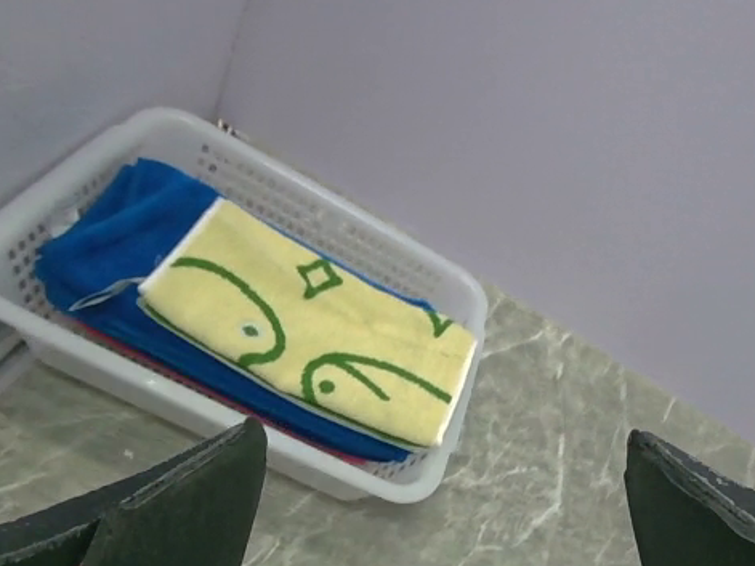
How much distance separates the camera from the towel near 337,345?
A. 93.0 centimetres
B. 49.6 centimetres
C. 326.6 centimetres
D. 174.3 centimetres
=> B. 49.6 centimetres
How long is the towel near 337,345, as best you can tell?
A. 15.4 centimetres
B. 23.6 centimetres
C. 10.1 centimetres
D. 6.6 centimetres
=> B. 23.6 centimetres
